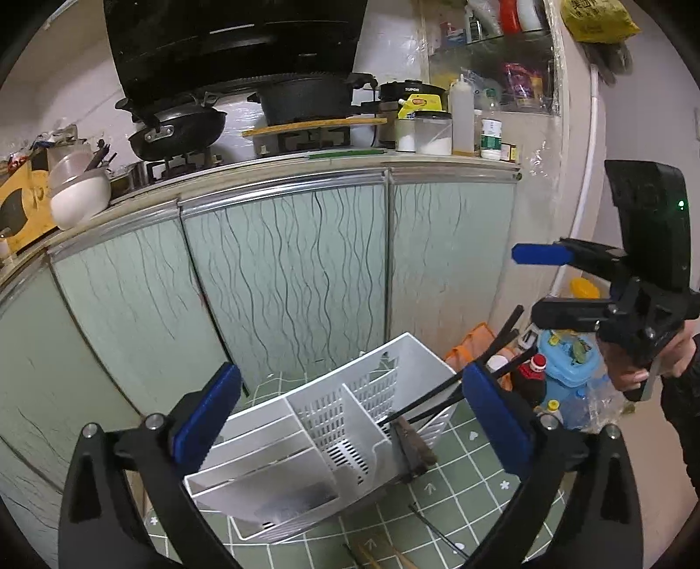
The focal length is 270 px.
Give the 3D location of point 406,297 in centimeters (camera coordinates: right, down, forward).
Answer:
(15.2, 1.6, 71.9)

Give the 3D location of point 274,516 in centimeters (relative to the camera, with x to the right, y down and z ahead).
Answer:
(-6.9, 20.4, 17.2)

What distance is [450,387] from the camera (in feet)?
0.73

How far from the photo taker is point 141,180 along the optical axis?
2.266 feet

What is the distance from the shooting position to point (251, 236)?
53.2 centimetres

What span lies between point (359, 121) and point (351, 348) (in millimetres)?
641

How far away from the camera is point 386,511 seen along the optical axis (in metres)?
0.25

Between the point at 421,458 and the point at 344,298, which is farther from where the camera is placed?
the point at 344,298

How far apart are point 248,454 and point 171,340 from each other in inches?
22.94

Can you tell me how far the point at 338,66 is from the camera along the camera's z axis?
0.75 metres

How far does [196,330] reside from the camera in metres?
0.59

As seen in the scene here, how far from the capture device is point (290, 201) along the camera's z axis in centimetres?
51.9

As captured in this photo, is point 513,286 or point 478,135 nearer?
point 478,135

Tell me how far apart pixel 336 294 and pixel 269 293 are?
0.538 feet

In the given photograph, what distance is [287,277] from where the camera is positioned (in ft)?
1.98

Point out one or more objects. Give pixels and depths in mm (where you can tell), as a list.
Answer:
- brown wooden-handled utensil (415, 442)
- white slotted utensil caddy (350, 420): 255 mm

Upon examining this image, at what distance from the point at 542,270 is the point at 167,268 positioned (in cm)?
98.8

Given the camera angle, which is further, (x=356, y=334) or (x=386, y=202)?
(x=356, y=334)
